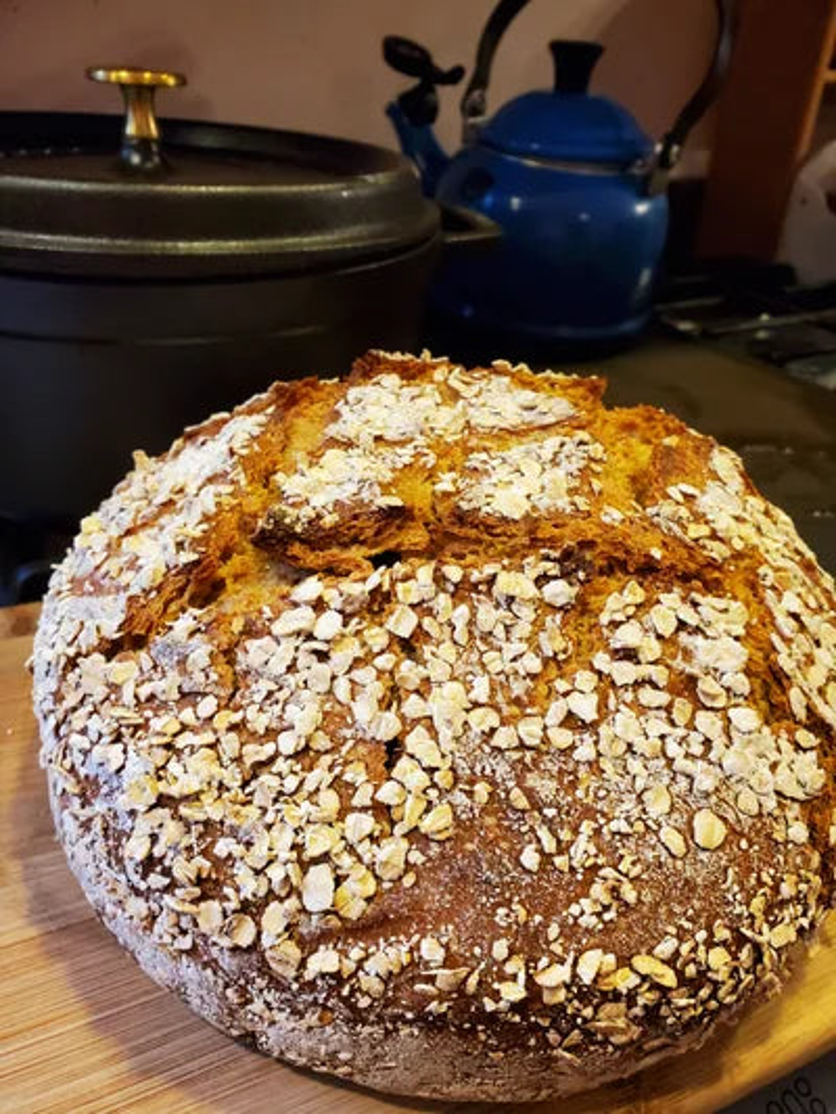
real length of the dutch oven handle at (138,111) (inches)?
Roughly 2.0 in

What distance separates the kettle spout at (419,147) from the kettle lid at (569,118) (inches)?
Roughly 4.1 in

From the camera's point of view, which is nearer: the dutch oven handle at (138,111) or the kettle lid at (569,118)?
The dutch oven handle

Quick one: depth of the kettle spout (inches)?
Roughly 42.4 in

